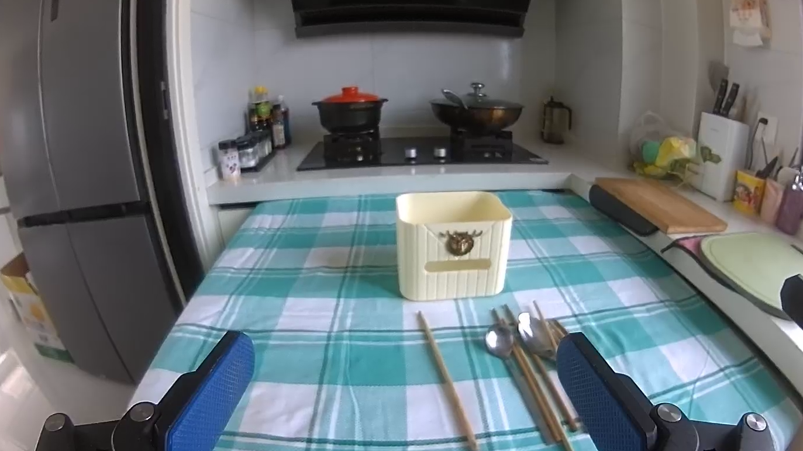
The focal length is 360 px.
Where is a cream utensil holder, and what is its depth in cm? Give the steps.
Location: (453, 239)
Endpoints: (396, 247), (509, 244)
Size in pixels = √((509 - 396)² + (247 - 244)²) = 113 px
True size ≈ 15.9 cm
Depth = focal length × true size / size in pixels = 360 × 15.9 / 113 = 50.7 cm
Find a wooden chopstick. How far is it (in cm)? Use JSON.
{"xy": [437, 355], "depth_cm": 42.2}
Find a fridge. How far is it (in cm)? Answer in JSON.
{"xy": [102, 270], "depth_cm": 89.5}
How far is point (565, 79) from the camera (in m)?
1.29
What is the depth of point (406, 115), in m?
1.42
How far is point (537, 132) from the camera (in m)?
1.48
